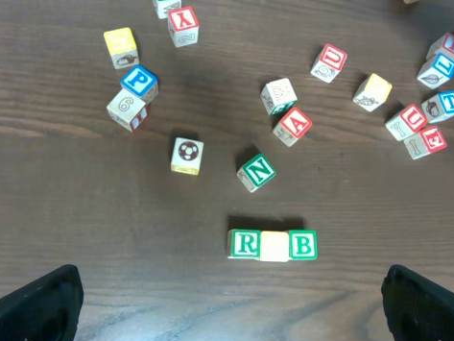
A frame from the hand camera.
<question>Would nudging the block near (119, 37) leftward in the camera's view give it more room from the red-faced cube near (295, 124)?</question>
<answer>yes</answer>
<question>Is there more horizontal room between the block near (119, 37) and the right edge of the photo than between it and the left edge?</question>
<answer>yes</answer>
